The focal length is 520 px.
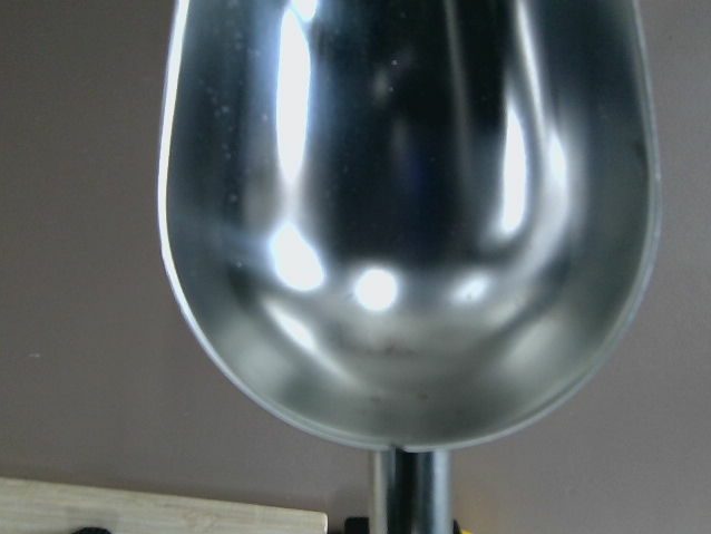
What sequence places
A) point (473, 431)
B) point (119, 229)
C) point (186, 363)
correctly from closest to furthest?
point (473, 431)
point (119, 229)
point (186, 363)

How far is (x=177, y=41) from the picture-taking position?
122 millimetres

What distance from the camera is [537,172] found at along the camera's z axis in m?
0.129

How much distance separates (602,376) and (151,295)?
12.32 inches

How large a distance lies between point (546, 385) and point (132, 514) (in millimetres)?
331

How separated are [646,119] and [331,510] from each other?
341mm

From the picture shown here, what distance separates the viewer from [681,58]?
298 mm

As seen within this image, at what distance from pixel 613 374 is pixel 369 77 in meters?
0.327

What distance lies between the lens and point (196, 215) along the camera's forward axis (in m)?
0.125

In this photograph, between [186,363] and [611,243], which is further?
[186,363]

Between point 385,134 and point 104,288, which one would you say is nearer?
point 385,134

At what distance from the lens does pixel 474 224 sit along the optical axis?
0.421 ft

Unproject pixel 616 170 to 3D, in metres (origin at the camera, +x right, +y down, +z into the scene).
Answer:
(0.069, -0.026, 0.135)

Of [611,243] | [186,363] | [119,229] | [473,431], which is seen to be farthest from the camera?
[186,363]

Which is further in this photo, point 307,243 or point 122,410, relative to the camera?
point 122,410

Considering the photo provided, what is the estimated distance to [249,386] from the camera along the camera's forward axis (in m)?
0.118

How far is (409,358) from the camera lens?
0.121 m

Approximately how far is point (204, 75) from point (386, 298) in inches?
2.74

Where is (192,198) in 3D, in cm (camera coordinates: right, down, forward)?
(-4.0, -1.7, 12.5)

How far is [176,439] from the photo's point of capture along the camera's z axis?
0.353 meters

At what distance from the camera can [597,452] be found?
0.392 m

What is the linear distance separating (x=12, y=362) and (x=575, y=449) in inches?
15.57

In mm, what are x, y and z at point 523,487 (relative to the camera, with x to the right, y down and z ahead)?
(129, 170, 397)
